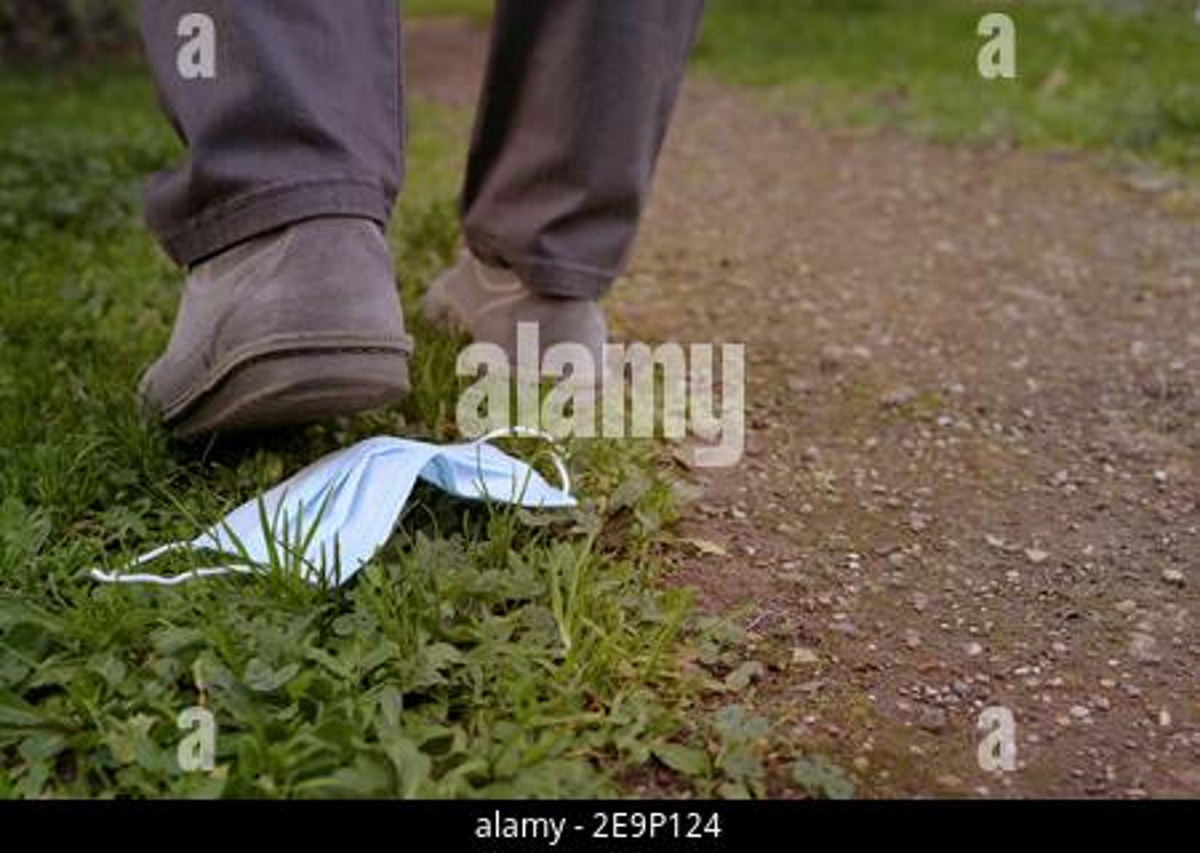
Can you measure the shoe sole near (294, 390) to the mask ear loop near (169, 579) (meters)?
~0.103 m
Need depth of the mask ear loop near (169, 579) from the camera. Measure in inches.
~38.4 in
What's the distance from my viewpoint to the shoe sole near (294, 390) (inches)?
~39.7 in
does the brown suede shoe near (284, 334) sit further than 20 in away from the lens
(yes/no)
Yes
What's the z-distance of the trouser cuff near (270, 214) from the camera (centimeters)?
~101.8 cm
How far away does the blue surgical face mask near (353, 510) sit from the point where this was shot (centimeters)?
~101.5 cm
